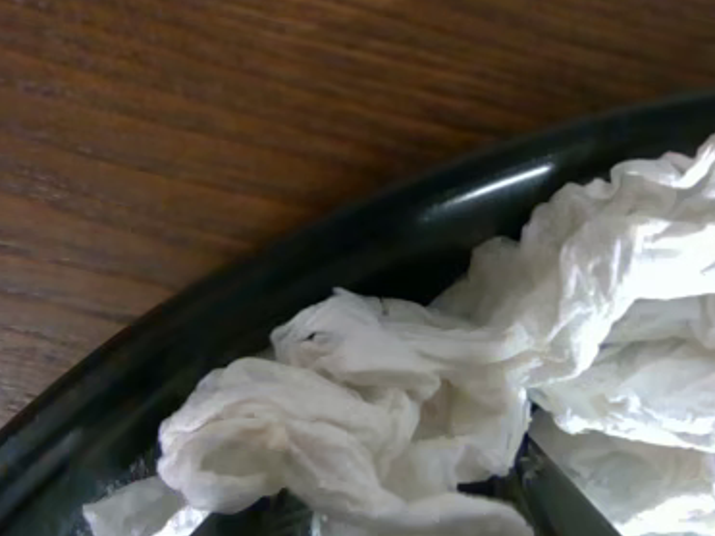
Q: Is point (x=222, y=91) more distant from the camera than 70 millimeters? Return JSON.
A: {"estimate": true}
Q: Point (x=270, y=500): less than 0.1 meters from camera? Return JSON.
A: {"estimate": true}
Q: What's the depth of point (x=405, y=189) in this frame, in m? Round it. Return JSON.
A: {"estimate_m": 0.09}
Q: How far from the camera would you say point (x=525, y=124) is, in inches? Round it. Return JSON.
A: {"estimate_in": 4}
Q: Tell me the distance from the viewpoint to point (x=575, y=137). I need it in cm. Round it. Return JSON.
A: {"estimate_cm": 9}
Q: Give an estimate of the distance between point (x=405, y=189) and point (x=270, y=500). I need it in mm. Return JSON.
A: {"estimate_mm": 45}
